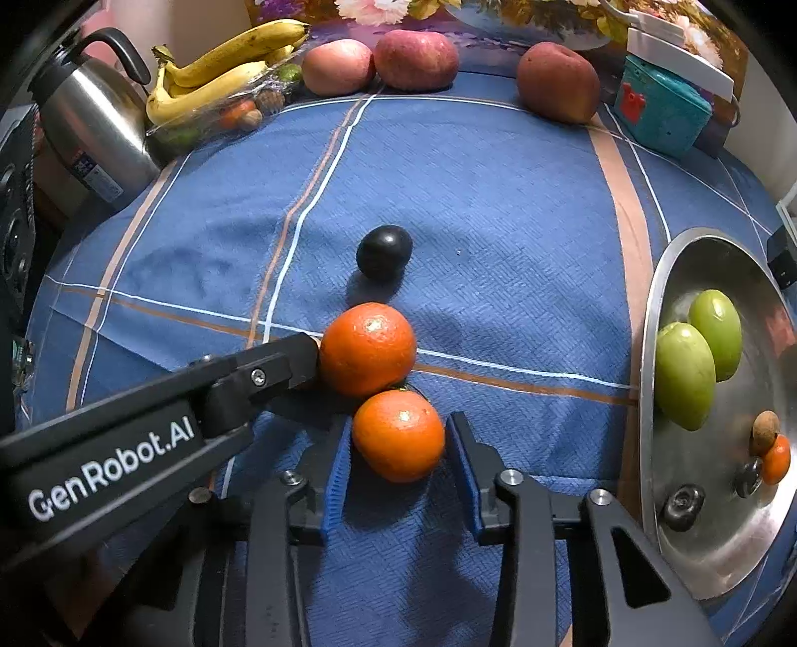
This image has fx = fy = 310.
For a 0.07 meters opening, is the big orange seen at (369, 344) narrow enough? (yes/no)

Yes.

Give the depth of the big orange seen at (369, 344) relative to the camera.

Around 0.105 meters.

